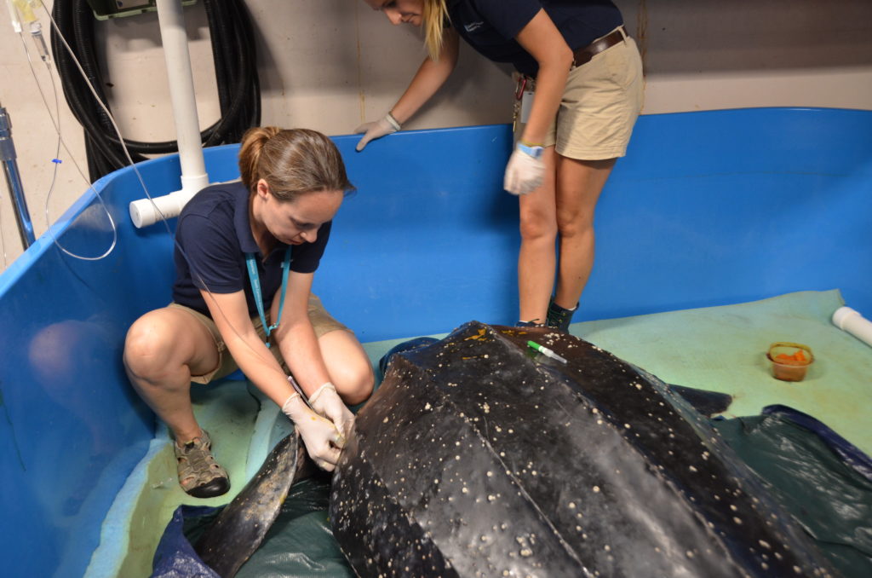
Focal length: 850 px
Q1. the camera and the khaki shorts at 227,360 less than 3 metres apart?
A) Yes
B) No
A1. A) Yes

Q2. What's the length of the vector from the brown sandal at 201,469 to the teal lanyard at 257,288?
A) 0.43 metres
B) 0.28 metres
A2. A) 0.43 metres

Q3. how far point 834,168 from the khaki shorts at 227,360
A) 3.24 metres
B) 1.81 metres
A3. B) 1.81 metres

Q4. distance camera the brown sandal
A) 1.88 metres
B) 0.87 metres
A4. A) 1.88 metres

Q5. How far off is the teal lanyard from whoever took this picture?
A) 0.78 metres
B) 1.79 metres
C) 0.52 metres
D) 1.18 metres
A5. B) 1.79 metres

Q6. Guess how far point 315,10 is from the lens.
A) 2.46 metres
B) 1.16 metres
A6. A) 2.46 metres

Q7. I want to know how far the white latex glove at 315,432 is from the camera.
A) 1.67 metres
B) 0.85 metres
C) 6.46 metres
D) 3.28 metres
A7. A) 1.67 metres

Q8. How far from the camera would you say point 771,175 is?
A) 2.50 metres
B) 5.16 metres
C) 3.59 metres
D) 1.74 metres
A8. A) 2.50 metres

